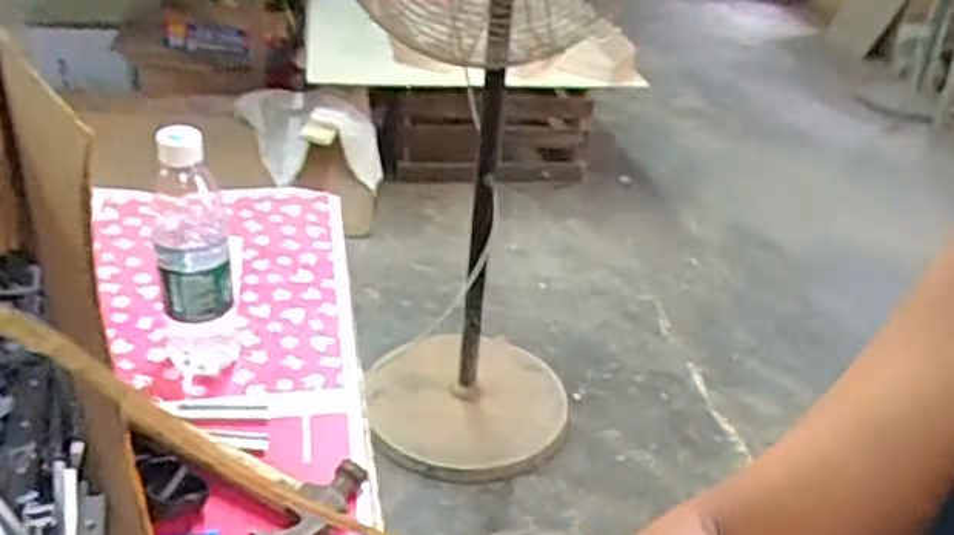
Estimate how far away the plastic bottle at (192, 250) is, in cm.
74.2
